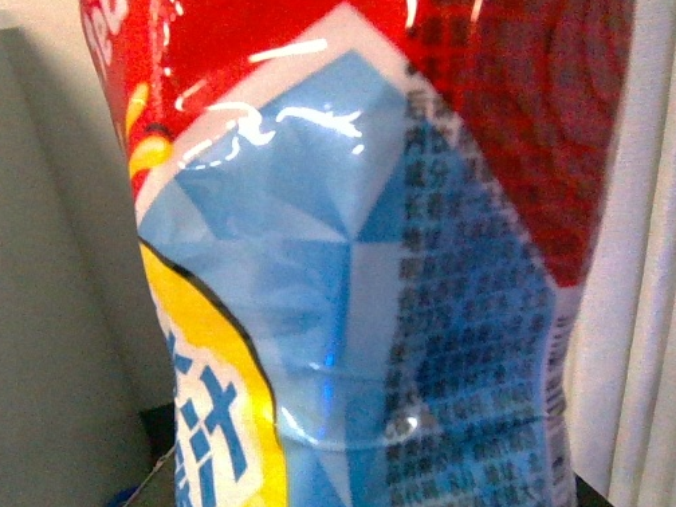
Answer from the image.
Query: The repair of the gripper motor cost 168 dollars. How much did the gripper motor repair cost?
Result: 168 dollars
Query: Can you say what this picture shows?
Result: It shows a close-up of a shiny plastic package in red, blue and yellow, with rows of small printed Chinese text, in front of pale surfaces.
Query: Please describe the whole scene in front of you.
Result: A glossy, colourful package fills most of my view, with red at the top, blue geometric shapes below and a yellow patch at the lower left. Small dark print runs down its right side. Behind it are plain whitish-grey surfaces, with something dark near the bottom left.
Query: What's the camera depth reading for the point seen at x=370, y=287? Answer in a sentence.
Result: It's roughly 6.1 cm from the lens.
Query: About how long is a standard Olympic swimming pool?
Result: 50 metres
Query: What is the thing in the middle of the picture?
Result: It is a shiny red and blue plastic package with Chinese writing on it.
